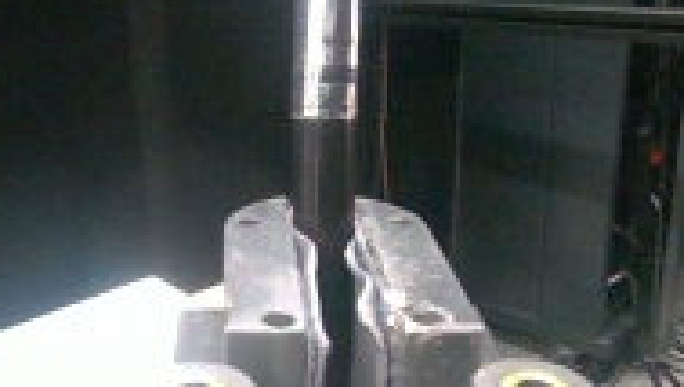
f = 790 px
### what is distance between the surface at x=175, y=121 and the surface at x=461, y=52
0.59 meters.

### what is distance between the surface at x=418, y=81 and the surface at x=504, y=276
0.45 meters.

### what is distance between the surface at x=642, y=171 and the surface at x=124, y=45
0.95 meters.

